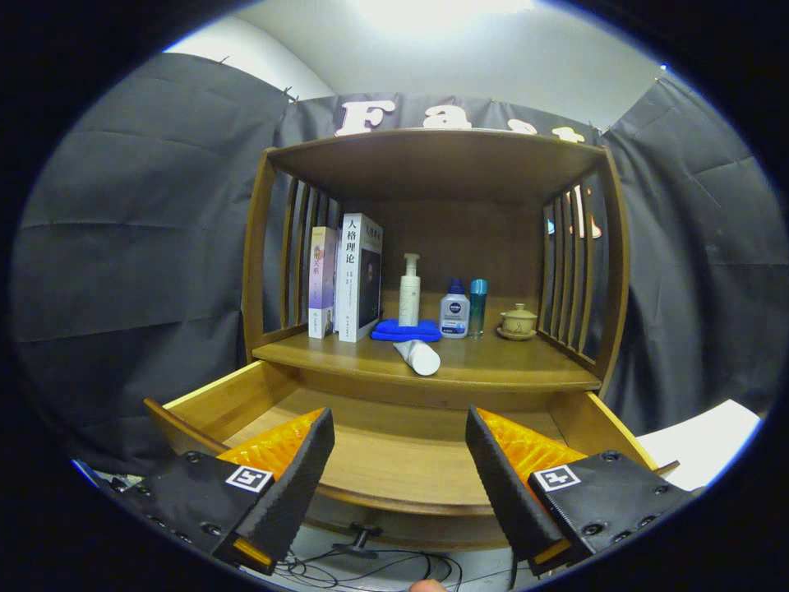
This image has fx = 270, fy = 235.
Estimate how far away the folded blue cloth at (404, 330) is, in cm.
52.4
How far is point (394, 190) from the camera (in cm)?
57.5
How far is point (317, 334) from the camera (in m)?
0.49
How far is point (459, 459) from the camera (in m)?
0.30
